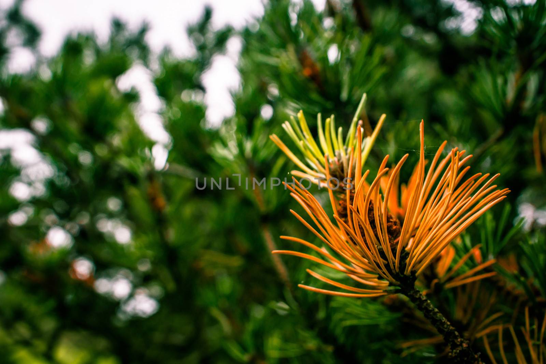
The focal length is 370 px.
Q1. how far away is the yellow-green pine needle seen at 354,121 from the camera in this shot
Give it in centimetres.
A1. approx. 17.4 centimetres

